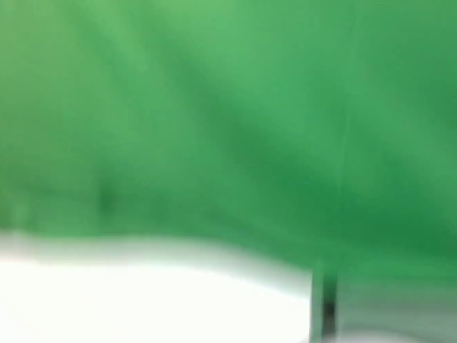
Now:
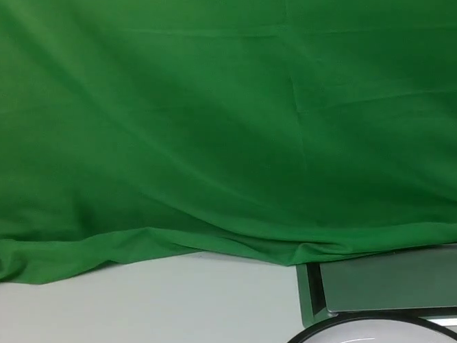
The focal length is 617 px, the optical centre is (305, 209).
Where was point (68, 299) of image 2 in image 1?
[72, 266]
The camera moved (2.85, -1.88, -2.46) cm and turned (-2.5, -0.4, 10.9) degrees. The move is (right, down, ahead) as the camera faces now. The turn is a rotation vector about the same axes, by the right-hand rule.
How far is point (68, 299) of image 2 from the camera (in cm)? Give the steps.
Same point in image 1: (72, 266)
Lens distortion: small
Without the rotation = (72, 266) rotated by (2.5, 0.4, -10.9) degrees = (90, 281)
Parallax in x = 90 − 68 = 22 px
Pixels from centre = 90 − 305 = -215 px
Depth = (focal length × move right − pixels from centre × move ahead) / parallax = (617 × 2.85 − (-215) × (-2.46)) / 22 = (1758.45 − 528.9) / 22 = 1229.55 / 22 = 55.9 cm
